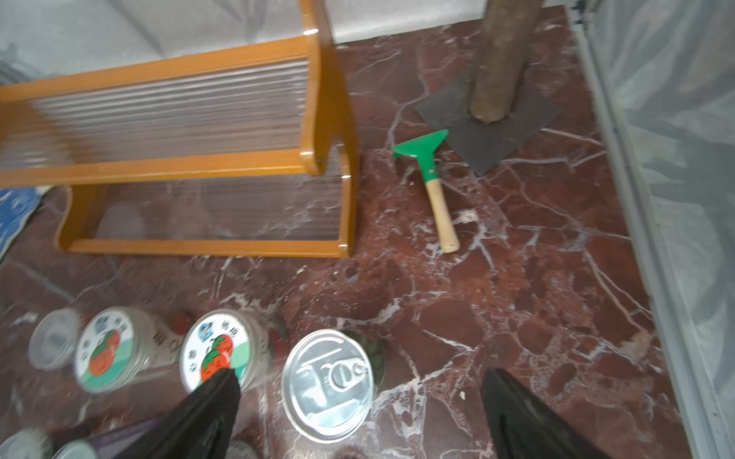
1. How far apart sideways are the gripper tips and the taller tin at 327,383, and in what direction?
2.7 centimeters to the left, approximately.
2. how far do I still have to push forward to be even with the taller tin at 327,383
Looks like 7.3 centimeters.
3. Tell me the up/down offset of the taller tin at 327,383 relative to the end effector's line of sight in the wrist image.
Go 10.9 centimeters down.
